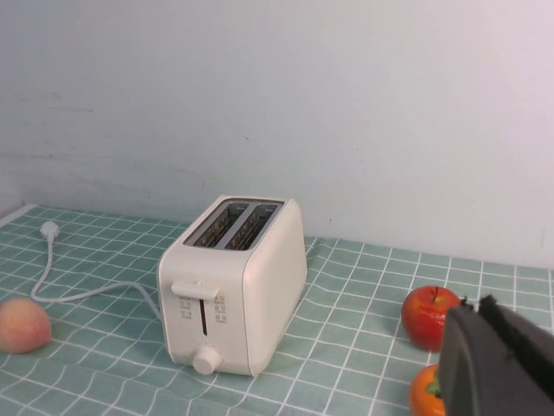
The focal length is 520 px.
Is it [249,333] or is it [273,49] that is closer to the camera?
[249,333]

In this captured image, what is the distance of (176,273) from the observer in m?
0.605

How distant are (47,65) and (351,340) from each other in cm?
82.4

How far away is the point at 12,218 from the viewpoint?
1210mm

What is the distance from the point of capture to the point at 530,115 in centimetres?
77.1

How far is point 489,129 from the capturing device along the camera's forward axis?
0.801 meters

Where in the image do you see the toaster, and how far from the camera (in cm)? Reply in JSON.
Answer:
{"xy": [230, 289], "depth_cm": 58.6}

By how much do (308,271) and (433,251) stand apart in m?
0.224

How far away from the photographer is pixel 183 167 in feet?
3.468

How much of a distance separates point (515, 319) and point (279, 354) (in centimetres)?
63.2

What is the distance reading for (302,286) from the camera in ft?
2.612

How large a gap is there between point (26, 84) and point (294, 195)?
0.632 metres

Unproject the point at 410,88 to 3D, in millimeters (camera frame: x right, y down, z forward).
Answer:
(207, -184, 818)

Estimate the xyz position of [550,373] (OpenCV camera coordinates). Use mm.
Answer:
(44, 27, 85)

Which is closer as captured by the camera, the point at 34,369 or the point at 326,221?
the point at 34,369

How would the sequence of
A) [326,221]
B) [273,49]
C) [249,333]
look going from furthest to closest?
1. [326,221]
2. [273,49]
3. [249,333]

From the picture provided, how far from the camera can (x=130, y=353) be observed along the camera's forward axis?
729 mm

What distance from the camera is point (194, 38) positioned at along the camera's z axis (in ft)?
3.029
